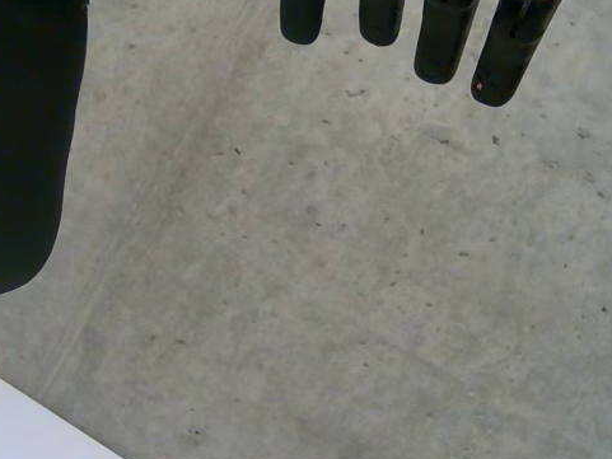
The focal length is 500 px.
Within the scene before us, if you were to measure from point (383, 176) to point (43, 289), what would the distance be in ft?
1.596

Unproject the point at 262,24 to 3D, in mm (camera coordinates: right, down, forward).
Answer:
(-60, -284, 683)

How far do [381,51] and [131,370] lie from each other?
54.0 centimetres

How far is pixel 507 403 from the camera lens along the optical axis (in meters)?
0.631

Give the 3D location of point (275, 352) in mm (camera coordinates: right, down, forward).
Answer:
(-40, 159, 651)

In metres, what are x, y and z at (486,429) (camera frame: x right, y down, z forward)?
(0.222, 0.245, 0.630)

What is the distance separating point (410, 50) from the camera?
0.667 meters

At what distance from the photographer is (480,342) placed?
63.7 cm

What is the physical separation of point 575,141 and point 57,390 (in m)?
0.753

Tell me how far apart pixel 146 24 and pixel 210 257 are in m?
0.344

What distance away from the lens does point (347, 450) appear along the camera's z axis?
638mm

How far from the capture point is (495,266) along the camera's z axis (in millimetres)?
642

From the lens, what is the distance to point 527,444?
2.054 feet

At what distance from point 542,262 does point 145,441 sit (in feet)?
1.832

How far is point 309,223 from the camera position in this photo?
660 millimetres

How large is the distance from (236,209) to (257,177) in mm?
51

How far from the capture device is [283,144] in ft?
2.197

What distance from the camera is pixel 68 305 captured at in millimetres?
670
